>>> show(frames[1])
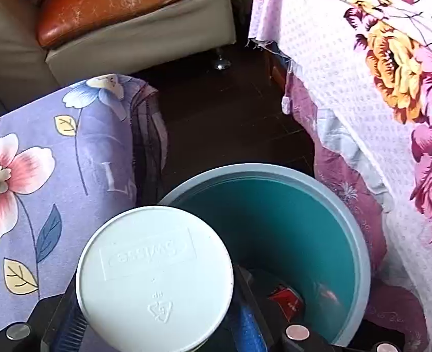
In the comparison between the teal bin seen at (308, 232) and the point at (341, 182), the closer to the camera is the teal bin seen at (308, 232).
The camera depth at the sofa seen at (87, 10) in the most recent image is 0.830 m.
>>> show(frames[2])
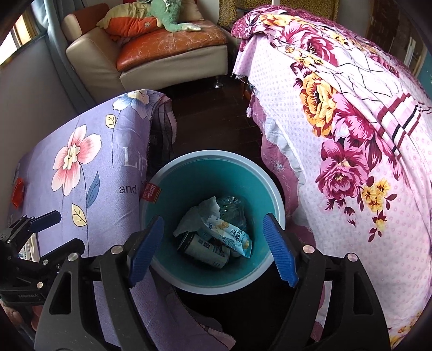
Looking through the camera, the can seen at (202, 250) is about 0.336 m away.
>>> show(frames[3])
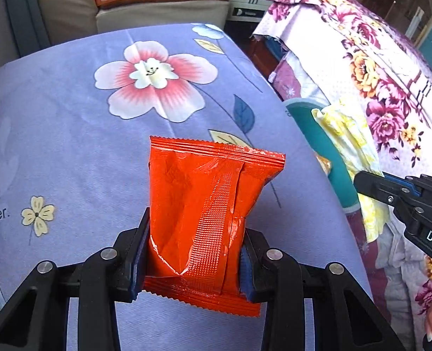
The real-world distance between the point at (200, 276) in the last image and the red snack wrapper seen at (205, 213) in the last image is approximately 0.028 m.
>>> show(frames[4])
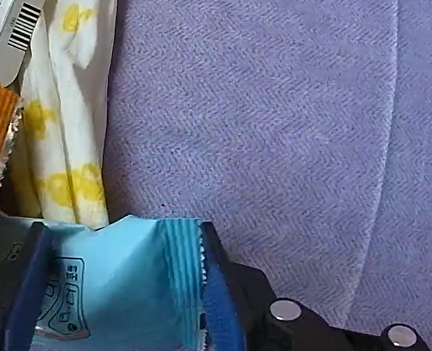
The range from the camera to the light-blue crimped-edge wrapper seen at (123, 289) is 0.106 m.
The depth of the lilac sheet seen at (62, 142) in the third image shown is 0.188 m.
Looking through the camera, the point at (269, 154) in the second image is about 0.514 m away.
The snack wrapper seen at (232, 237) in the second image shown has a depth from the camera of 0.332 m.
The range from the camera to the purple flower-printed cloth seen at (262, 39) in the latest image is 0.156 m.
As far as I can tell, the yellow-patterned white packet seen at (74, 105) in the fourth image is 0.132 m from the camera.
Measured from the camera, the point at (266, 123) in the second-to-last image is 0.258 m away.
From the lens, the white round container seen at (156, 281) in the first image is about 0.095 m away.
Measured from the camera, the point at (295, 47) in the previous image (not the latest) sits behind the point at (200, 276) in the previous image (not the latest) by 0.472 m.
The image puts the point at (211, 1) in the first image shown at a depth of 0.923 m.
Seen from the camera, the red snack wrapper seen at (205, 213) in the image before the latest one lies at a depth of 0.095 m.
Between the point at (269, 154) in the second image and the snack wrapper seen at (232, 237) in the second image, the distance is 0.303 m.
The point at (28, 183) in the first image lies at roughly 0.309 m from the camera.
